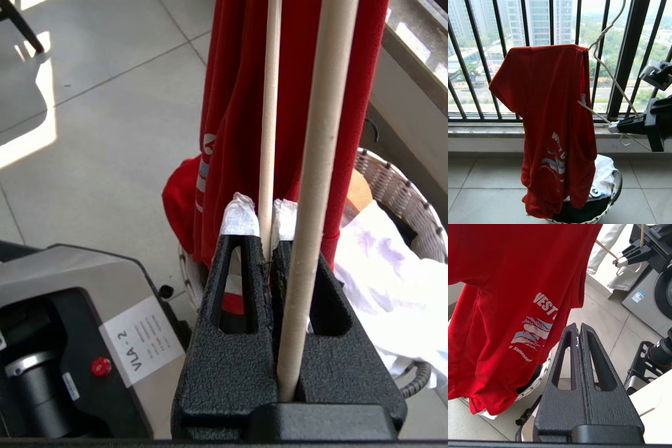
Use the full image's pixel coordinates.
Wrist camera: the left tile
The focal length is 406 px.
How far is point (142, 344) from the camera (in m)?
0.612
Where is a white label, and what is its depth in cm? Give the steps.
Location: (143, 340)
Edge pixels: (123, 311), (156, 370)
Size in the image = √((156 − 123)² + (370 − 311)²) = 68 px
Real size ≈ 10.3 cm
Distance from the camera = focal length × real size / size in the image = 406 × 10.3 / 68 = 61.5 cm
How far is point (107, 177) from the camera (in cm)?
99.5
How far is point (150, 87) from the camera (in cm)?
110.3
